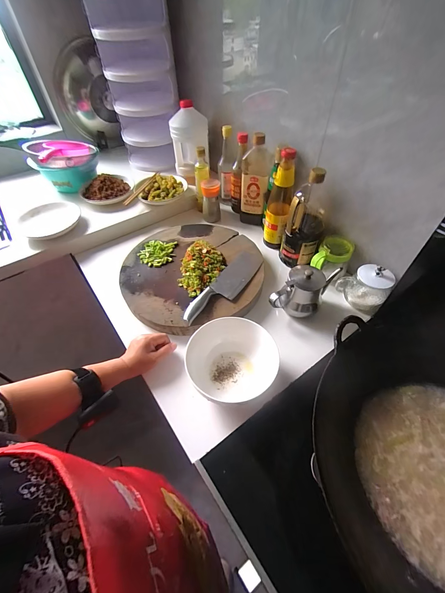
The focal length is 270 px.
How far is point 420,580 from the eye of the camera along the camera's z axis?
0.301 metres

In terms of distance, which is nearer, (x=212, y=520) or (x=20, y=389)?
(x=20, y=389)

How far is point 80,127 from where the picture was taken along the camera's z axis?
3.647 ft

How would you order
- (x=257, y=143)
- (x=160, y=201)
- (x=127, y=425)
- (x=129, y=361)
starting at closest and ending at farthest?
(x=129, y=361)
(x=257, y=143)
(x=160, y=201)
(x=127, y=425)

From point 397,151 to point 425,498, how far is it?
1.958ft

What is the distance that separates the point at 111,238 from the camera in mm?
858

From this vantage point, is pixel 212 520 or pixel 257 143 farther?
pixel 212 520

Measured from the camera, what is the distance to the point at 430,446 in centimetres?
39.2

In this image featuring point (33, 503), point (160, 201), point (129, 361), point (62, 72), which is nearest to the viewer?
point (33, 503)

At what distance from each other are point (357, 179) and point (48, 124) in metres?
1.197

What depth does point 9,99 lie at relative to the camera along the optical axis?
40.89 inches

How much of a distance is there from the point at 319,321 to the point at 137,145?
93.7 cm

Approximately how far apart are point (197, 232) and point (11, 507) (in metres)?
0.713

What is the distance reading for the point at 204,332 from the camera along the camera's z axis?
559mm

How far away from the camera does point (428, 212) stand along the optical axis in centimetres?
52.5

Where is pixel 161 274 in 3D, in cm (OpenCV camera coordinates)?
(-16.2, -5.8, 70.5)

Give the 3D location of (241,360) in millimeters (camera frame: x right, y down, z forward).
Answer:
(42, 137, 576)

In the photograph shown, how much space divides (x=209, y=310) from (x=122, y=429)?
960 mm

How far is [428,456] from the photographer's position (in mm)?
384

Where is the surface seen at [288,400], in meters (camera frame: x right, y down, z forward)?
(0.177, 0.279, 0.713)

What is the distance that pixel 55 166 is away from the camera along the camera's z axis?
0.867 m

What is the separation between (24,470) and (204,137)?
3.252ft

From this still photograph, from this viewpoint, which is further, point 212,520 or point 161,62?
point 212,520
